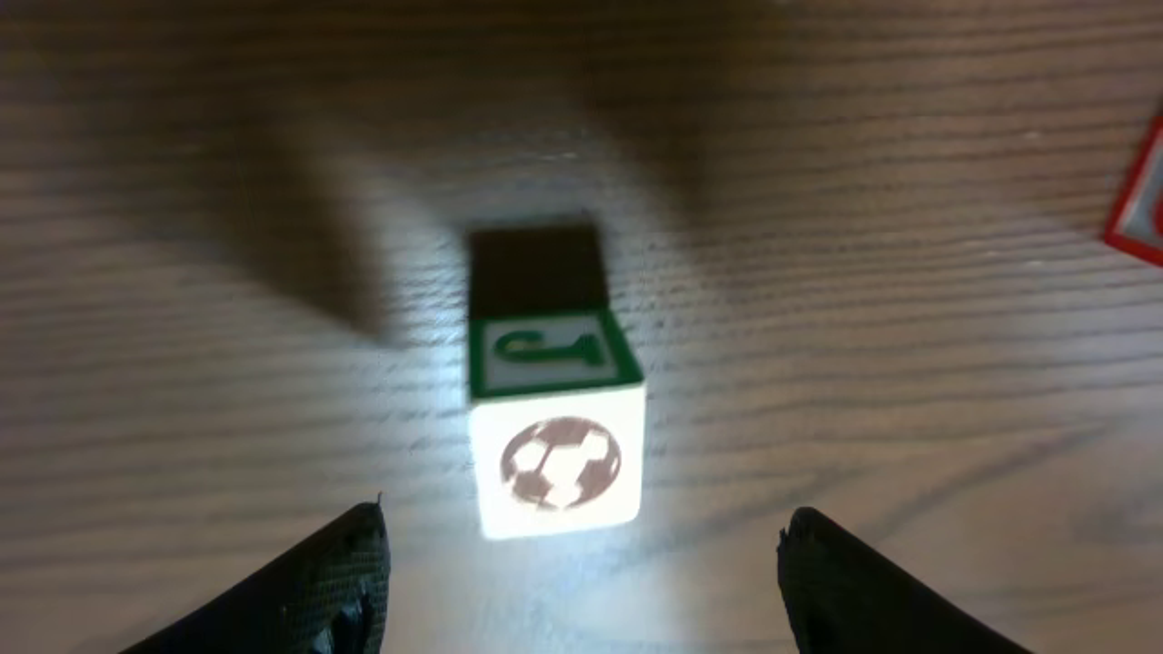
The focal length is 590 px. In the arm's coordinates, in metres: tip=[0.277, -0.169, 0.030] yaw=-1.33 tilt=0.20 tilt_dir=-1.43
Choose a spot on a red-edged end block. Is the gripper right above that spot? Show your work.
Red-edged end block: at (1136, 218)
Spot straight below the gripper: (569, 490)
Offset right in the image ≈ 0.139 m
Offset up in the image ≈ 0.036 m
Image right, in the arm's axes = (cos(yaw), sin(yaw)) = (cos(-1.33), sin(-1.33)) = (0.238, -0.971)
Image up, in the arm's axes = (-sin(yaw), cos(yaw)) = (0.971, 0.238)
Move = offset right · image right + offset up · image up = 0.139 · (0.238, -0.971) + 0.036 · (0.971, 0.238) = (0.068, -0.126) m
New position = tip + move = (0.277, -0.169) + (0.068, -0.126) = (0.345, -0.295) m
Length of the move = √(0.068² + (-0.126)²) = 0.143 m
Lined up (within 0.02 m)? 0.143 ≥ 0.02, so no
